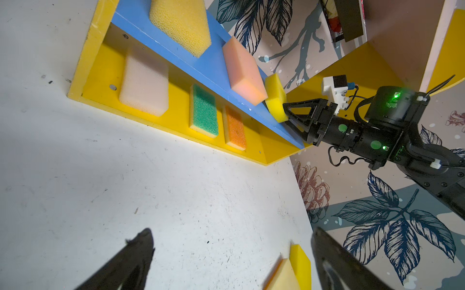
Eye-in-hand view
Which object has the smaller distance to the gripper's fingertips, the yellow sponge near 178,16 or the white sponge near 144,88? the yellow sponge
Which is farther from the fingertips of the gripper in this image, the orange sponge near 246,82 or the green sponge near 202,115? the green sponge
